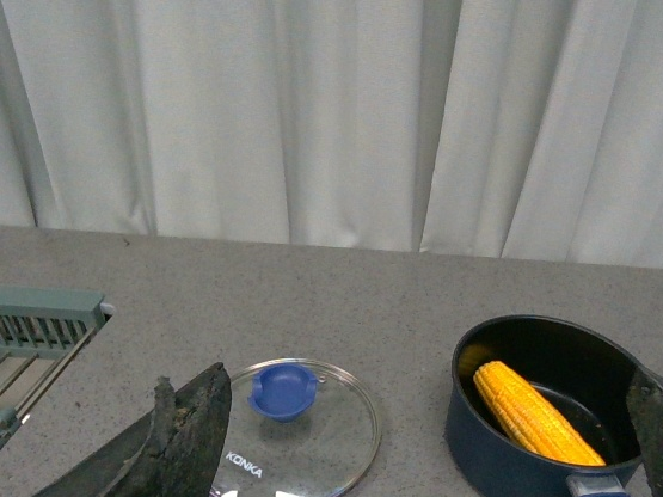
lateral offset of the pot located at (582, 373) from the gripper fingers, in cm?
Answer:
Right: 18.0 cm
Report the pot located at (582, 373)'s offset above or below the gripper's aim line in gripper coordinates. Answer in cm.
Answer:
Down: 22.3 cm
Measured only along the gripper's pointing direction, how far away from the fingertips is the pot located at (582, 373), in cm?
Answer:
27.3 cm
